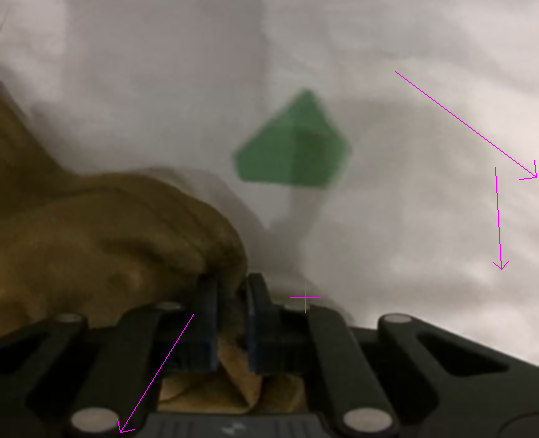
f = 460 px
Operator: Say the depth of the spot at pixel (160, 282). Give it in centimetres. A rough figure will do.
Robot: 14 cm
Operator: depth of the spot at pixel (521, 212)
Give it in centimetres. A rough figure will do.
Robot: 23 cm
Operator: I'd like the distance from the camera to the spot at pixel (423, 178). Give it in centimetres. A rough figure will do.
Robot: 22 cm
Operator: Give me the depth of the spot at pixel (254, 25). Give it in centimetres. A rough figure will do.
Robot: 21 cm
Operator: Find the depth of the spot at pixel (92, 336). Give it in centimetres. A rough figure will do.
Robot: 9 cm
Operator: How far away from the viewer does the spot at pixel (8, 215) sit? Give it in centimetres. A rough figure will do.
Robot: 14 cm
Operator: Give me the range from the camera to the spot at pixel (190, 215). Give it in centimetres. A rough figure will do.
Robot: 15 cm
